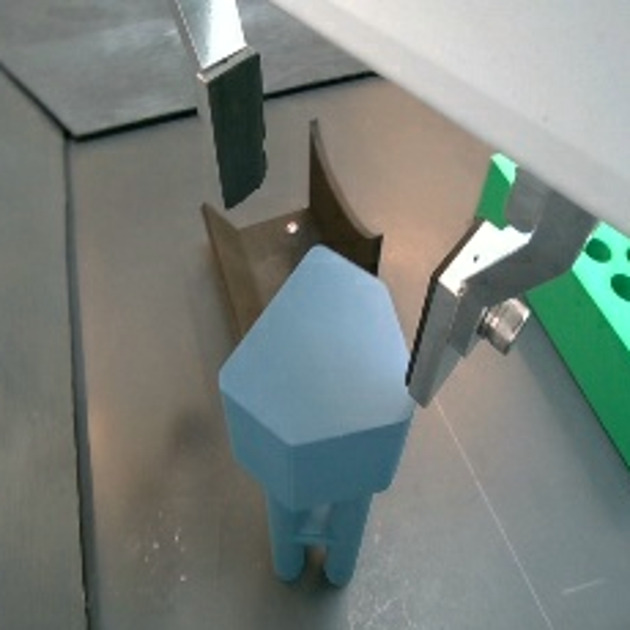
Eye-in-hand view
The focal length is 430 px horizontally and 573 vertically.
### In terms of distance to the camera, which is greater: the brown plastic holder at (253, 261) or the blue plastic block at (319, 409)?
the brown plastic holder

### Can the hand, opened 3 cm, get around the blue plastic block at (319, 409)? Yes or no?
no

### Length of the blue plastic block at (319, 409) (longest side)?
roughly 14.7 cm

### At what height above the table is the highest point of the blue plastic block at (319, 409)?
roughly 15.0 cm

